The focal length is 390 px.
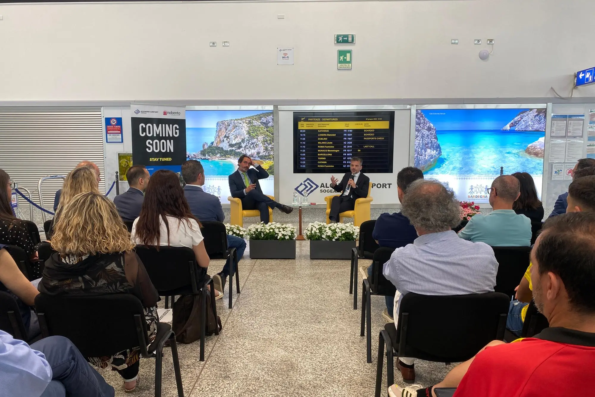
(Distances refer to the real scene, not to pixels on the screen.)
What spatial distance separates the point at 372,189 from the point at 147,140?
15.0 ft

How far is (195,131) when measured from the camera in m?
8.34

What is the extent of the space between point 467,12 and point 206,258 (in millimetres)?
7451

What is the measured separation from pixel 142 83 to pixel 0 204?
5549 millimetres

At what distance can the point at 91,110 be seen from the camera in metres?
8.23

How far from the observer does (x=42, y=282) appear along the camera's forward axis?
205 centimetres

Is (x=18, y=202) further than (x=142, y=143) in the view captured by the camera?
Yes

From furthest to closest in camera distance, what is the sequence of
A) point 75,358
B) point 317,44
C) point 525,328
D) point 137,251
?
point 317,44 → point 137,251 → point 525,328 → point 75,358

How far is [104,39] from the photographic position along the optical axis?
7.98m

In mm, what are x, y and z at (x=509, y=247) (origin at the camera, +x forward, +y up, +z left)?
(2771, -347, -1501)

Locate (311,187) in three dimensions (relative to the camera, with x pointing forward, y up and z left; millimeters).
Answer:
(8305, 233, -306)

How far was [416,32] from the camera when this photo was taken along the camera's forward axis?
784 cm

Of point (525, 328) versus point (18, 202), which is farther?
point (18, 202)

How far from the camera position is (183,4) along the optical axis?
785 centimetres

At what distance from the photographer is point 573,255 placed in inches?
40.3

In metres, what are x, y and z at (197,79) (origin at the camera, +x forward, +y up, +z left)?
(8.07, 2.45, 2.06)

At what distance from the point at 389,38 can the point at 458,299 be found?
708 cm

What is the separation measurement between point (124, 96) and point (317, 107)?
3.99m

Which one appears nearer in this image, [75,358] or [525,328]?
[75,358]

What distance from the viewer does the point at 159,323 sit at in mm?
2439

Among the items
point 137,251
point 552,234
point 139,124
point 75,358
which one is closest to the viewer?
point 552,234

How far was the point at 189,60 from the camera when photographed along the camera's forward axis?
8016 mm

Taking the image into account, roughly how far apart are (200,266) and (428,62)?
22.1 feet
